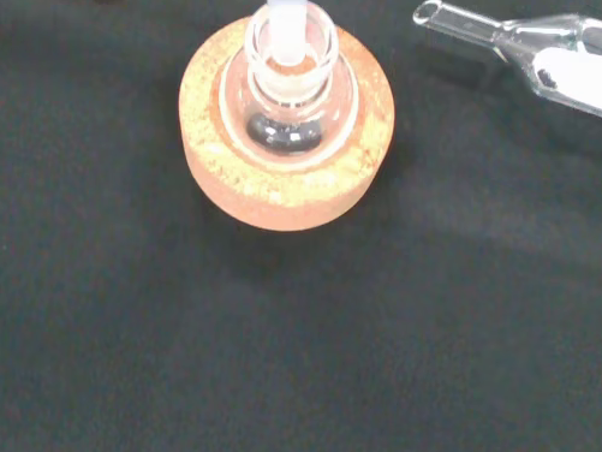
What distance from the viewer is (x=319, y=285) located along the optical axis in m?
0.278

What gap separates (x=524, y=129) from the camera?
309mm

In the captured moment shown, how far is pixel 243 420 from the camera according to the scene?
0.259 meters

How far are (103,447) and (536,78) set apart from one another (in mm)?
224

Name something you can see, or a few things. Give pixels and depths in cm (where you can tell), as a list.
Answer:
- scoop (579, 64): 30.9 cm
- cork ring (282, 188)
- stem (285, 1): 21.2 cm

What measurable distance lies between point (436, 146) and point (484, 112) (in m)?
0.027

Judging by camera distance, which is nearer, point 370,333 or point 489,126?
point 370,333

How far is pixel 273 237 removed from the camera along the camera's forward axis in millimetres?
282

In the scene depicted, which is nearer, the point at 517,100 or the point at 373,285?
the point at 373,285

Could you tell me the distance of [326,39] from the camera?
0.752 ft

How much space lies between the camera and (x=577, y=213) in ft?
0.980

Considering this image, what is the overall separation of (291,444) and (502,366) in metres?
0.085

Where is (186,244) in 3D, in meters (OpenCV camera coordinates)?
(-0.043, 0.007, 0.277)

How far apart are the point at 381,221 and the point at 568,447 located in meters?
0.109

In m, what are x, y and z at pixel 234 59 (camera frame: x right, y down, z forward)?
(-0.023, -0.059, 0.260)

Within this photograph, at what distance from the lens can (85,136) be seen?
0.286 m

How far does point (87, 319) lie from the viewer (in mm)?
264

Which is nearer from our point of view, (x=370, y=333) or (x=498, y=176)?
(x=370, y=333)
